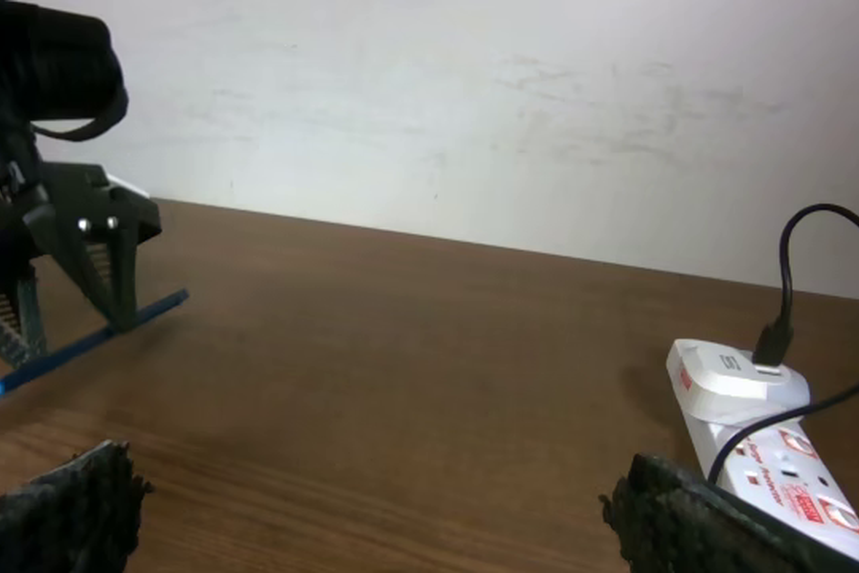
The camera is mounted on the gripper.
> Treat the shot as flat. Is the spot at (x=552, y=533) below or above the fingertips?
In the shot, the spot at (x=552, y=533) is below the fingertips.
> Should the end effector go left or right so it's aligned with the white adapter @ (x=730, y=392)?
Confirmed: right.
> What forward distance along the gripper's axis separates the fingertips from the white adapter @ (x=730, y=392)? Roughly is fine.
Something like 19 cm.
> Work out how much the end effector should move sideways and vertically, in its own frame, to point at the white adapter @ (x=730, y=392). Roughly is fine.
The gripper should go 21 cm right and 12 cm down.
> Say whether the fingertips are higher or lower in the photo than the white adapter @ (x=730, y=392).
In the photo, the fingertips appear lower than the white adapter @ (x=730, y=392).
